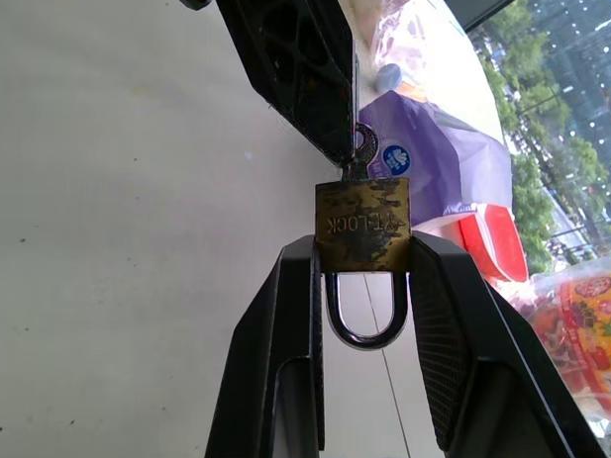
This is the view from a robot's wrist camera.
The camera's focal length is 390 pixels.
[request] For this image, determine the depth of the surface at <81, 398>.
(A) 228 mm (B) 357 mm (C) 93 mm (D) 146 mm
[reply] D
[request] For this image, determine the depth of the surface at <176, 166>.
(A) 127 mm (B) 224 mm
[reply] B
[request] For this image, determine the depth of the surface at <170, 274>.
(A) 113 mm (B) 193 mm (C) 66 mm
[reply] B
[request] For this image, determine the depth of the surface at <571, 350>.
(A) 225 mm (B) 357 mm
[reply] B
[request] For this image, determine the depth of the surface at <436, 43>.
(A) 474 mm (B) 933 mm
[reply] A
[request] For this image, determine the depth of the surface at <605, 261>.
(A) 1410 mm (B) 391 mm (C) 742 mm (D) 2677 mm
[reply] B
